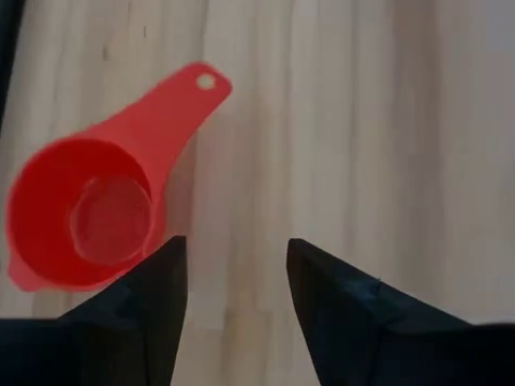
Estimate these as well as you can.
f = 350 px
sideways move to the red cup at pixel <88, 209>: left 8.2 centimetres
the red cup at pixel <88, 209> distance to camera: 19.7 centimetres
